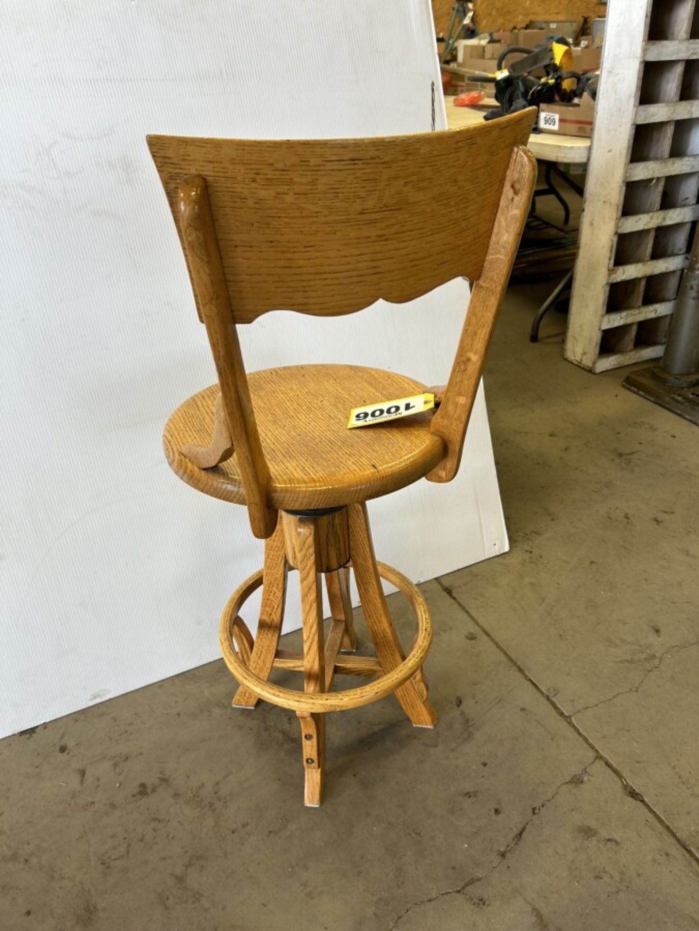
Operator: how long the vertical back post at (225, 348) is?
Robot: 1.5 feet
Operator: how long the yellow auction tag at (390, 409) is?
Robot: 0.4 feet
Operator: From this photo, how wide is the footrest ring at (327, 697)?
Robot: 1.1 feet
